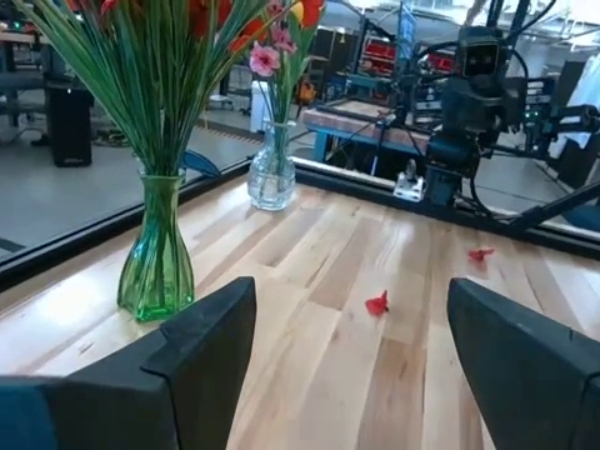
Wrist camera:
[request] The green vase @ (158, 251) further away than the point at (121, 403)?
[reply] Yep
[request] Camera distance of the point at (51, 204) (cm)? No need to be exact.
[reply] Maybe 258cm.
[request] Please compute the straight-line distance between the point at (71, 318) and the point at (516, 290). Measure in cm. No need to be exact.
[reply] Around 50cm.
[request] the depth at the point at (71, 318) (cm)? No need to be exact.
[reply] Depth: 34cm.
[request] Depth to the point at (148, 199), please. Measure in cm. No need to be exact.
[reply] Looks like 32cm.
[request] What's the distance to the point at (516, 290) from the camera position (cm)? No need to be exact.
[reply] That's 51cm.
